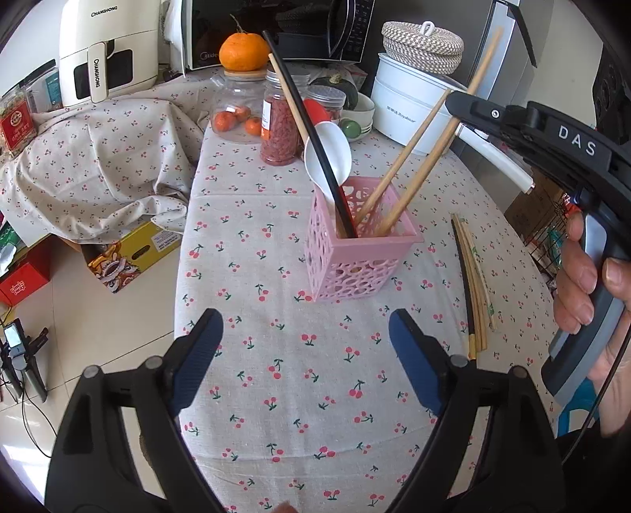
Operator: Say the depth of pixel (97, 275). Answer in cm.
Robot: 40.9 centimetres
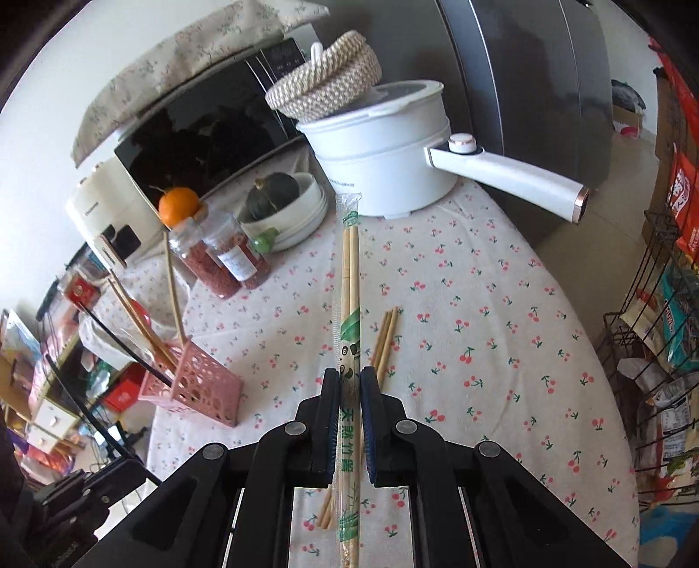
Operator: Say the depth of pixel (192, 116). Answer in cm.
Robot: 36.9 centimetres
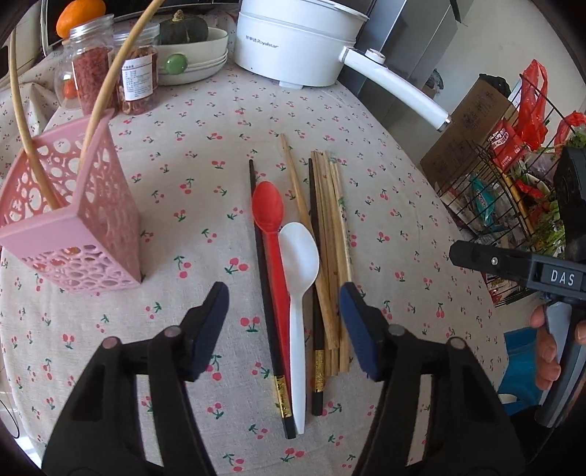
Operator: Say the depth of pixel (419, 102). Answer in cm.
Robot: 26.5 centimetres
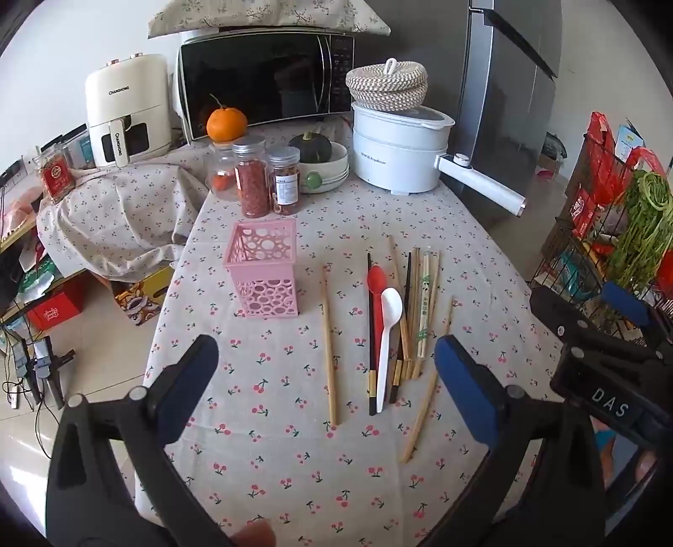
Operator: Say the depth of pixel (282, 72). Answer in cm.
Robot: 49.7 centimetres
